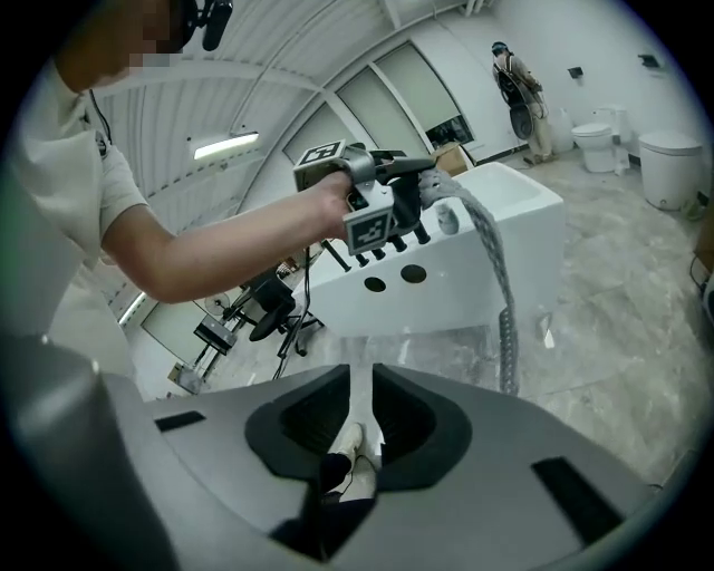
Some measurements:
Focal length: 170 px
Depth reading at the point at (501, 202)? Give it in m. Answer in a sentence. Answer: I'd estimate 0.619 m.
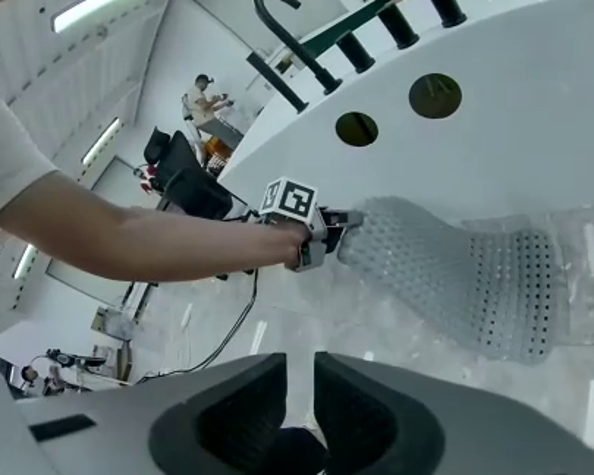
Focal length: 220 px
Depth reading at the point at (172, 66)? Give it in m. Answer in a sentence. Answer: I'd estimate 3.393 m.
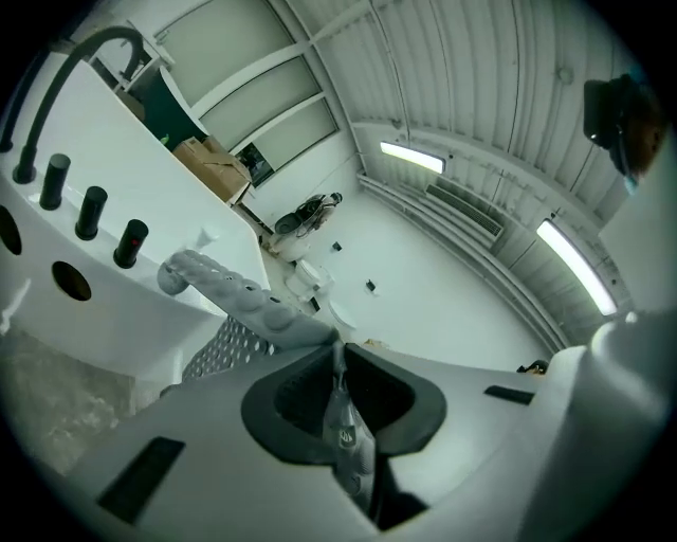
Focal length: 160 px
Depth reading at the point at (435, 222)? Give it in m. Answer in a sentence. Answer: I'd estimate 2.379 m.
